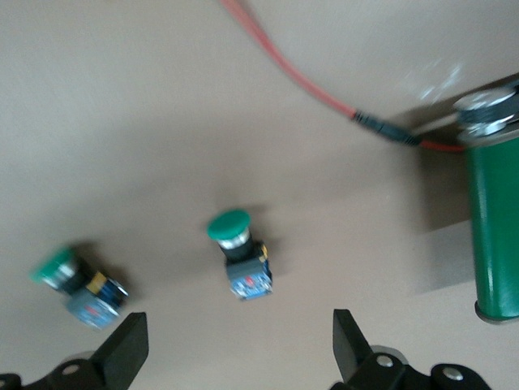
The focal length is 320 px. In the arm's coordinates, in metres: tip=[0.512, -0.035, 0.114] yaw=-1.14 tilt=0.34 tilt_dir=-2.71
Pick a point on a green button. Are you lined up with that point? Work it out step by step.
Green button: pixel (229, 223)
Where the gripper would land: (248, 219)
Error right in the image ≈ -0.016 m
Error up in the image ≈ -0.002 m
Image right, in the arm's axes = (cos(yaw), sin(yaw)) = (cos(-1.14), sin(-1.14)) = (0.418, -0.909)
Image up, in the arm's axes = (-sin(yaw), cos(yaw)) = (0.909, 0.418)
Move = error right × image right + error up × image up = -0.016 × (0.418, -0.909) + (-0.002) × (0.909, 0.418) = (-0.009, 0.014) m
Target = tip + move = (0.512, -0.035) + (-0.009, 0.014) = (0.503, -0.021) m
Distance to move = √((-0.009)² + 0.014²) = 0.017 m
Lined up (within 0.02 m)? 0.017 < 0.02, so yes
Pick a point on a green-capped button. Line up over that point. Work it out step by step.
Green-capped button: pixel (45, 271)
Where the gripper would land: (248, 219)
Error right in the image ≈ -0.178 m
Error up in the image ≈ -0.040 m
Image right, in the arm's axes = (cos(yaw), sin(yaw)) = (cos(-1.14), sin(-1.14)) = (0.418, -0.909)
Image up, in the arm's axes = (-sin(yaw), cos(yaw)) = (0.909, 0.418)
Move = error right × image right + error up × image up = -0.178 × (0.418, -0.909) + (-0.040) × (0.909, 0.418) = (-0.111, 0.145) m
Target = tip + move = (0.512, -0.035) + (-0.111, 0.145) = (0.401, 0.110) m
Distance to move = √((-0.111)² + 0.145²) = 0.183 m
Lined up to begin with (within 0.02 m)? 0.183 ≥ 0.02, so no
